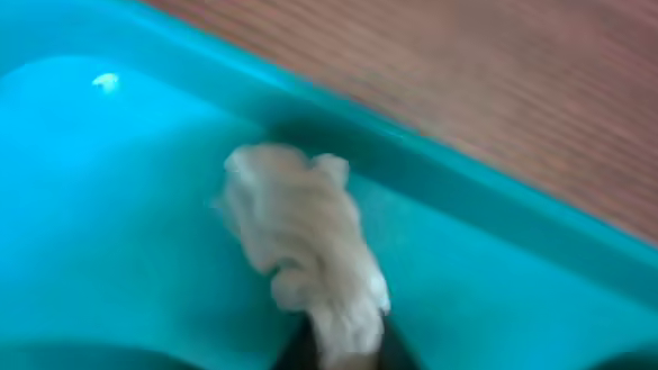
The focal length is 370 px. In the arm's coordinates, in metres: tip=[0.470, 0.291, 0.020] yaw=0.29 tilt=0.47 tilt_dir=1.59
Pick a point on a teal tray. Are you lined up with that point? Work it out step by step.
Teal tray: pixel (101, 217)
Where the gripper would land: (344, 327)
Error right in the image ≈ -0.072 m
Error up in the image ≈ 0.027 m
Image right, in the arm's axes = (cos(yaw), sin(yaw)) = (cos(0.29), sin(0.29)) = (0.958, 0.286)
Image up, in the arm's axes = (-sin(yaw), cos(yaw)) = (-0.286, 0.958)
Move = error right × image right + error up × image up = -0.072 × (0.958, 0.286) + 0.027 × (-0.286, 0.958) = (-0.077, 0.005) m
New position = tip + move = (0.470, 0.291) + (-0.077, 0.005) = (0.393, 0.296) m
Length of the move = √((-0.077)² + 0.005²) = 0.077 m
Lined up (within 0.02 m)? 0.077 ≥ 0.02, so no
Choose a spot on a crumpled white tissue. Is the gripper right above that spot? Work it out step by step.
Crumpled white tissue: pixel (304, 245)
Where the gripper would land: (344, 327)
Error right in the image ≈ -0.010 m
Error up in the image ≈ 0.021 m
Image right, in the arm's axes = (cos(yaw), sin(yaw)) = (cos(0.29), sin(0.29)) = (0.958, 0.286)
Image up, in the arm's axes = (-sin(yaw), cos(yaw)) = (-0.286, 0.958)
Move = error right × image right + error up × image up = -0.010 × (0.958, 0.286) + 0.021 × (-0.286, 0.958) = (-0.016, 0.017) m
New position = tip + move = (0.470, 0.291) + (-0.016, 0.017) = (0.454, 0.308) m
Length of the move = √((-0.016)² + 0.017²) = 0.023 m
Lined up (within 0.02 m)? 0.023 ≥ 0.02, so no
